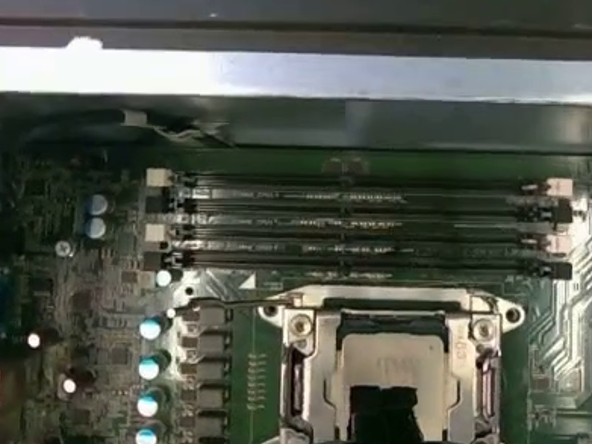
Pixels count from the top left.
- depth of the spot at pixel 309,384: 0.230 m.
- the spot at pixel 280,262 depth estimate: 0.236 m.
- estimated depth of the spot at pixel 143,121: 0.202 m.
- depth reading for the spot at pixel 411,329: 0.229 m.
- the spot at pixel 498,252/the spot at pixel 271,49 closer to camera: The spot at pixel 271,49.
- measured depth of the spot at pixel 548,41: 0.084 m.
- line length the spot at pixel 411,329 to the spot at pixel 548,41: 0.160 m.
